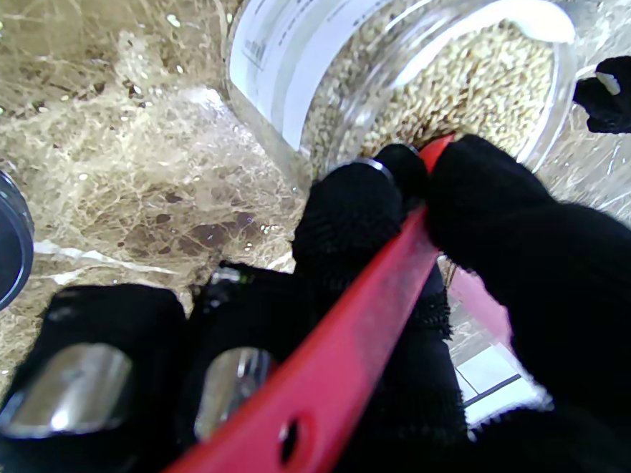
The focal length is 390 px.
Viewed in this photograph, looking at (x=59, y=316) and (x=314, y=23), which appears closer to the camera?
(x=59, y=316)

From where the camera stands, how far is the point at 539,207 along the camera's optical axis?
0.071 metres

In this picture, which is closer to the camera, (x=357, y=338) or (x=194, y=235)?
(x=357, y=338)

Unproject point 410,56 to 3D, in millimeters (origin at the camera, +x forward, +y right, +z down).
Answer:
(88, 22, -41)

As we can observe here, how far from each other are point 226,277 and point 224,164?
11.4 centimetres

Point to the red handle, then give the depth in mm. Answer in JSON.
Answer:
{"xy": [339, 367], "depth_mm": 63}

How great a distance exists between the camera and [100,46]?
0.430 ft

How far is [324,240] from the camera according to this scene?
0.266 feet

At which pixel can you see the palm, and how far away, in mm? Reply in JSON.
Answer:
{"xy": [525, 282], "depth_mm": 65}

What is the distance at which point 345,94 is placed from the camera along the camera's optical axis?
9.9 centimetres

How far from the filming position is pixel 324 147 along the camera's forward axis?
0.350 ft

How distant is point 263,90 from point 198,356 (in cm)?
9.4

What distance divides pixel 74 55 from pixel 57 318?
10.5cm

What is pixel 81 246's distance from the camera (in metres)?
0.171

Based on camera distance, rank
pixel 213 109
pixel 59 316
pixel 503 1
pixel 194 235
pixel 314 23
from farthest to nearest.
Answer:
pixel 194 235, pixel 213 109, pixel 314 23, pixel 503 1, pixel 59 316

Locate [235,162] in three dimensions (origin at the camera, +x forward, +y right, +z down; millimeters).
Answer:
(181, -37, -34)

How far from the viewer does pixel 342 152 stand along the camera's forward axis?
0.101 m

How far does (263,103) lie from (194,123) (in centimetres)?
4.3

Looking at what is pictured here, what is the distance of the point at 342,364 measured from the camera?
0.210 ft
